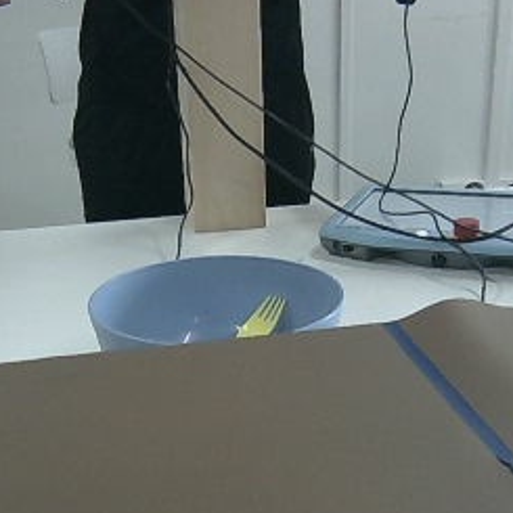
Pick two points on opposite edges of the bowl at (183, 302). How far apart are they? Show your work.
Actual size ≈ 19.7 cm
Opposite edges: (88, 310), (340, 285)
Size in the image = √((340 - 88)² + (310 - 285)²) = 253 px
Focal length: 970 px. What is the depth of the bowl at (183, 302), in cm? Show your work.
Depth = focal length · actual size / size in the image = 970 · 19.7 / 253 = 75.5 cm
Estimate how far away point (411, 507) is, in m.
0.460
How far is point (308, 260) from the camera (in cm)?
110.3
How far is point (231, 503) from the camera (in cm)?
47.0
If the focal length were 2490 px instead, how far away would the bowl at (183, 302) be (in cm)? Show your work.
Depth = focal length · actual size / size in the image = 2490 · 19.7 / 253 = 193.9 cm
